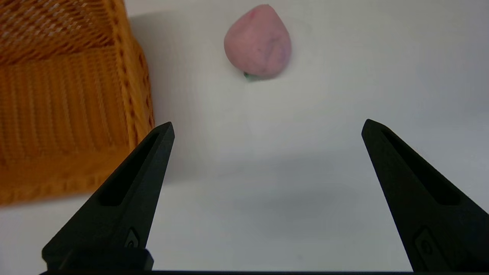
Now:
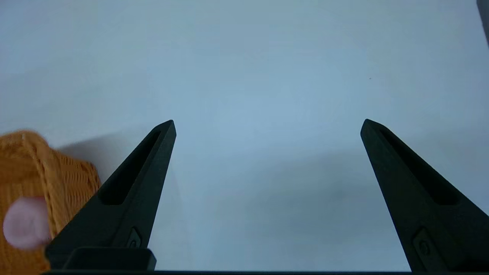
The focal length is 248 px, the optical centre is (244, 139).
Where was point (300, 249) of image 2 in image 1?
[360, 140]
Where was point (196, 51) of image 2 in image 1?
out of view
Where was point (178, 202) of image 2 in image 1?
[232, 91]
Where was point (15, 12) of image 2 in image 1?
out of view
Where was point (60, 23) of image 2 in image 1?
out of view
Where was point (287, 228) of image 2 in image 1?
[348, 119]
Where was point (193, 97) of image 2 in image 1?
out of view
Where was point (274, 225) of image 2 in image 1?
[335, 117]
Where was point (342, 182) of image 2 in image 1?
[409, 75]
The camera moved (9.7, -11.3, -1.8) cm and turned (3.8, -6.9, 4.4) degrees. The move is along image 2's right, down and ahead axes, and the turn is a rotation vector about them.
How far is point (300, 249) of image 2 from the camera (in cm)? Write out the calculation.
Match in image 1: (360, 140)
Lens distortion: small
Without the rotation = (360, 140) rotated by (-3.8, 6.9, -4.4) degrees = (399, 146)
Shift in y = 146 - 249 = -103 px
Pixels from centre = 146 - 139 = 7 px
Depth = (focal length * move down - pixels from centre * move ahead) / shift = (248 * (-11.3) - 7 * (-1.8)) / (-103) = (-2802.4 - (-12.6)) / (-103) = -2789.8 / (-103) = 27.1 cm
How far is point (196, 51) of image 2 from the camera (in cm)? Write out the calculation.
Match in image 1: out of view, so can't triangulate
Depth by eye ≈ 30.1 cm
